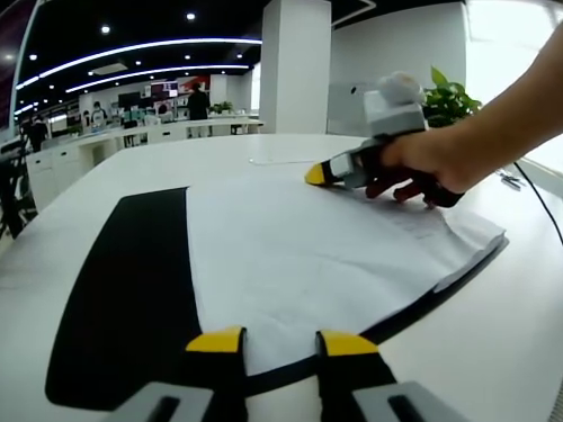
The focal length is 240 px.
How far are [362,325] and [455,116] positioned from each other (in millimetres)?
879

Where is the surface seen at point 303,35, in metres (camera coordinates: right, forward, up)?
(0.269, 2.352, 2.196)

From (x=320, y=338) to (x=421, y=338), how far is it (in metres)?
0.068

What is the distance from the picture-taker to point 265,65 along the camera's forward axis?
2726mm

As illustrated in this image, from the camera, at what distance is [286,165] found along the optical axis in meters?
0.482

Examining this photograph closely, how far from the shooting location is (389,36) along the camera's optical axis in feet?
7.683

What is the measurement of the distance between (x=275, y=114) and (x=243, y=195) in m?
2.646

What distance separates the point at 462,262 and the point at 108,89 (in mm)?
7680

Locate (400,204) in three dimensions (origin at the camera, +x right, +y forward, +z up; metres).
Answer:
(0.153, 0.278, 0.010)

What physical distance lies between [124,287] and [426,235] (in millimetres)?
273

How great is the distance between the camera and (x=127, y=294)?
0.137m

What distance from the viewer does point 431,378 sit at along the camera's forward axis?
8.4 cm

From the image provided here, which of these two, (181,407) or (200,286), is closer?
(181,407)

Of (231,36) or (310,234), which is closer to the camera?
(310,234)

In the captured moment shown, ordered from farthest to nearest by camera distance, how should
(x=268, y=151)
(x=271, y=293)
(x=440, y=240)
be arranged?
(x=268, y=151)
(x=440, y=240)
(x=271, y=293)

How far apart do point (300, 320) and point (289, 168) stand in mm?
372

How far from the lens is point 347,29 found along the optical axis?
9.775 ft

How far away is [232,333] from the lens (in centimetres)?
10.2

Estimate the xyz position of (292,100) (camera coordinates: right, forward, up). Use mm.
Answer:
(129, 2680, 1352)

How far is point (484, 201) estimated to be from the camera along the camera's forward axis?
36.3cm

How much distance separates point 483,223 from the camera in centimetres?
23.4

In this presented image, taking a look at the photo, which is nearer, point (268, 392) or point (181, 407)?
point (181, 407)

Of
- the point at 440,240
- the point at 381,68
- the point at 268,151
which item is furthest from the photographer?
the point at 381,68
